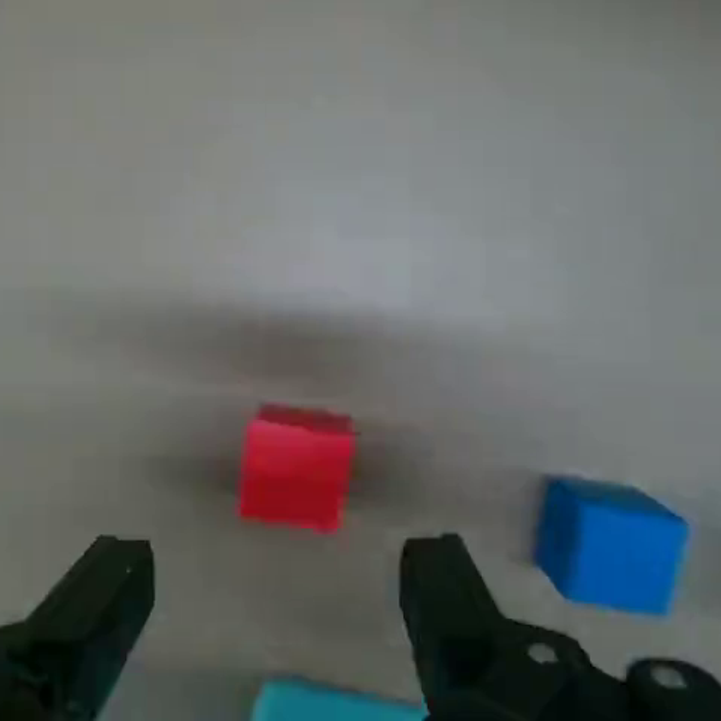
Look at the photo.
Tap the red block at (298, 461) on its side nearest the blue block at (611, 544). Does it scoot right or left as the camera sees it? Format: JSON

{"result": "left"}

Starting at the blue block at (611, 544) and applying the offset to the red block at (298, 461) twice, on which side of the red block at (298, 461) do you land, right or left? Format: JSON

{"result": "left"}

